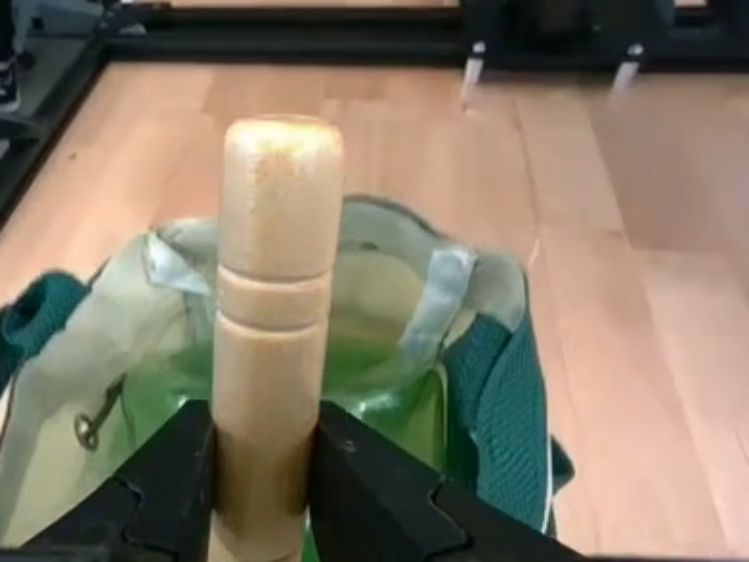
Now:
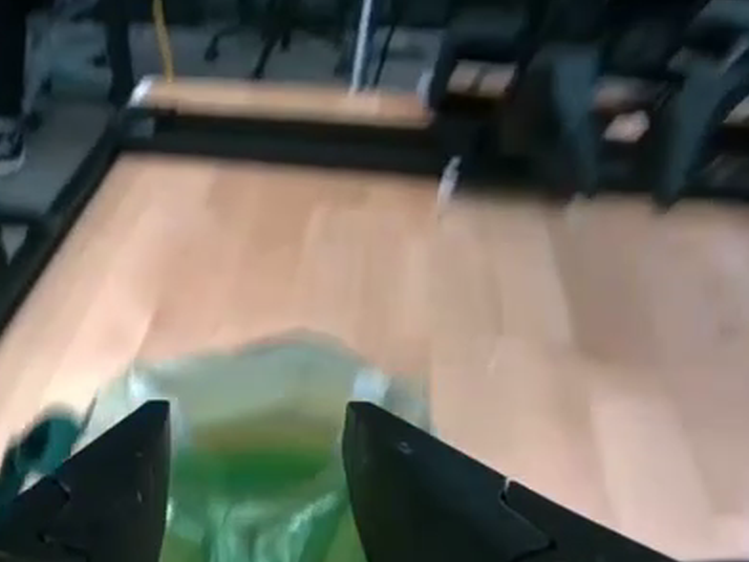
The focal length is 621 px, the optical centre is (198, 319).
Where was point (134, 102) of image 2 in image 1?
[124, 1]
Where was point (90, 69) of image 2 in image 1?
[82, 2]
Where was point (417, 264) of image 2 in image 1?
[443, 156]
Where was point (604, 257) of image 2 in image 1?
[655, 138]
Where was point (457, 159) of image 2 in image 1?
[481, 46]
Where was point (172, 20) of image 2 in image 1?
out of view
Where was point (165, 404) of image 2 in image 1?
on the gripper
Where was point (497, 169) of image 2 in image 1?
[529, 52]
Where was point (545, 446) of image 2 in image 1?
[597, 341]
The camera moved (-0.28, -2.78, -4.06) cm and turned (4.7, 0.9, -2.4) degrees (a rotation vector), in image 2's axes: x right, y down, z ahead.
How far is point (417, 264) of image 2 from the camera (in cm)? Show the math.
Same point in image 1: (443, 156)
Lens distortion: small
Corrected for the turn = (443, 156) rotated by (-4.7, -0.9, 2.4) degrees = (433, 220)
Shift in y = 220 − 264 = -44 px
Pixels from centre = 220 − 319 = -99 px
Depth = (focal length × move down − pixels from centre × move ahead) / shift = (621 × (-2.78) − (-99) × (-4.06)) / (-44) = (-1726.38 − 401.94) / (-44) = -2128.32 / (-44) = 48.4 cm
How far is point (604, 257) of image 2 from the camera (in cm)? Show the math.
Same point in image 1: (655, 138)
Lens distortion: small
Corrected for the turn = (655, 138) rotated by (-4.7, -0.9, 2.4) degrees = (638, 212)
Shift in y = 212 − 257 = -45 px
Pixels from centre = 212 − 319 = -107 px
Depth = (focal length × move down − pixels from centre × move ahead) / shift = (621 × (-2.78) − (-107) × (-4.06)) / (-45) = (-1726.38 − 434.42) / (-45) = -2160.8 / (-45) = 48.0 cm
